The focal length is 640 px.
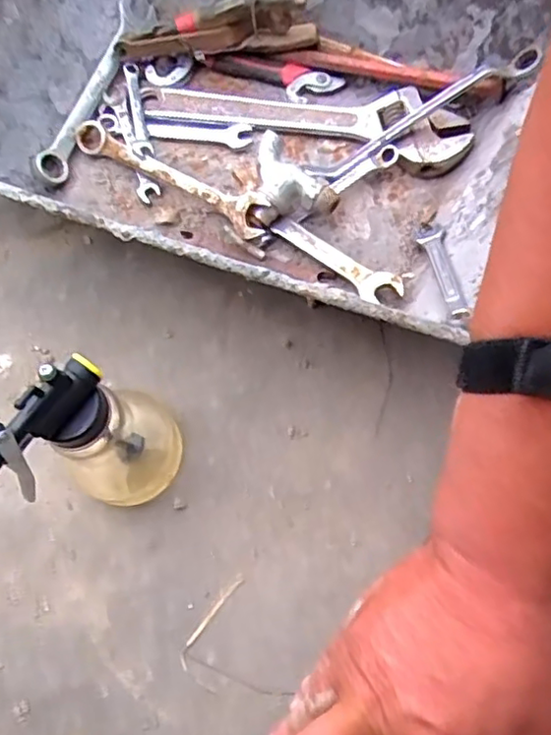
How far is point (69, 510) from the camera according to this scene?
468 millimetres

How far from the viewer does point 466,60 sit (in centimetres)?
52.8

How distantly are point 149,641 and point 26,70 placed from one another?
458mm

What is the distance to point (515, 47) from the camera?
0.510m

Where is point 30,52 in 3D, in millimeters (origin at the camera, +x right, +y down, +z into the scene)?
(-199, -256, 549)

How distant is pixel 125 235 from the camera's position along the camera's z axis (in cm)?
42.2

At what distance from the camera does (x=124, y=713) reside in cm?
42.0

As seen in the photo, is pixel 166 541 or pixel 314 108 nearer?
pixel 166 541

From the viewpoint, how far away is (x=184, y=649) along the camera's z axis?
432 mm

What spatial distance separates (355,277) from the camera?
1.638 feet

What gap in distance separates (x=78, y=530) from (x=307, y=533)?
0.164 meters

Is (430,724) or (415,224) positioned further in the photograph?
(415,224)

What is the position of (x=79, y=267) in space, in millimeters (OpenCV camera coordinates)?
(-160, -81, 541)

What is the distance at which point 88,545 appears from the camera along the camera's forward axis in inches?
18.13

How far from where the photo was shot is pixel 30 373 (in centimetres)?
51.8

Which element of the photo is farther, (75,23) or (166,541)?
(75,23)

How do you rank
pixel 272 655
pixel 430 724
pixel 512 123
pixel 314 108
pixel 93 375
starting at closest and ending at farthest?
pixel 430 724, pixel 93 375, pixel 272 655, pixel 512 123, pixel 314 108

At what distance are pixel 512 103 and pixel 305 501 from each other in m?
0.351

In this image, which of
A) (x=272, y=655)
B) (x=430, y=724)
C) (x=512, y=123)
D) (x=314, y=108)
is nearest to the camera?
(x=430, y=724)

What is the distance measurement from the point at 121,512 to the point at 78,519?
0.032 metres

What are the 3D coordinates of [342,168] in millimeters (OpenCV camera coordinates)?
(56, -163, 538)

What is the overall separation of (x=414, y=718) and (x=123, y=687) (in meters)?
0.240

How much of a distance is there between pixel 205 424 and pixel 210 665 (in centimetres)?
16.8
